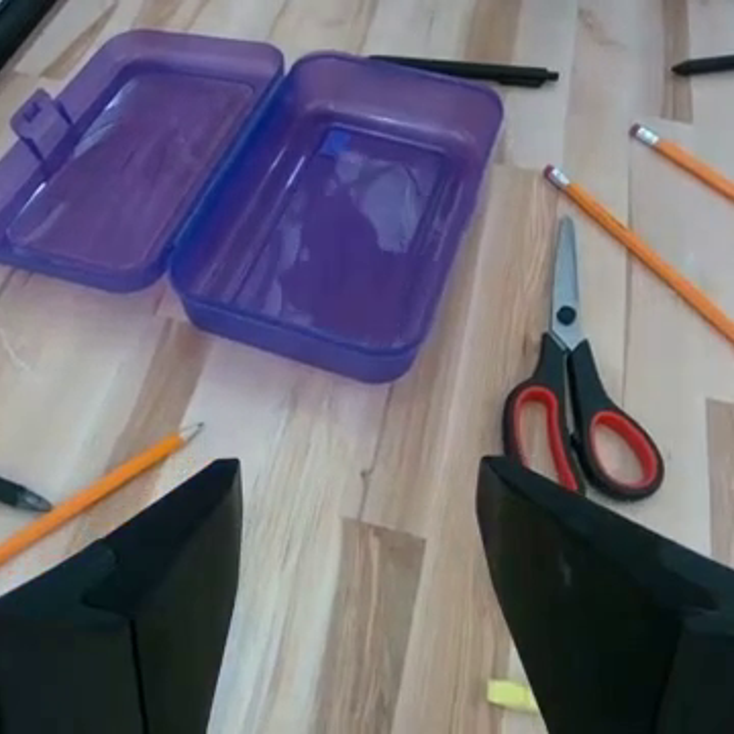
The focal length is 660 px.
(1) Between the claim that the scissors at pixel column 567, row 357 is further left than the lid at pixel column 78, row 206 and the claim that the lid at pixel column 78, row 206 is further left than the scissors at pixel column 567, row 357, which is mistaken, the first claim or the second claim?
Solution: the first claim
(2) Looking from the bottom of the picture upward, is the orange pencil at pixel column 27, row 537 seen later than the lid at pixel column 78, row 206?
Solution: no
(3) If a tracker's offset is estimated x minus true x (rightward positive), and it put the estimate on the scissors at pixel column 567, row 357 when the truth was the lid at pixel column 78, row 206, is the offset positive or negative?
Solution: positive
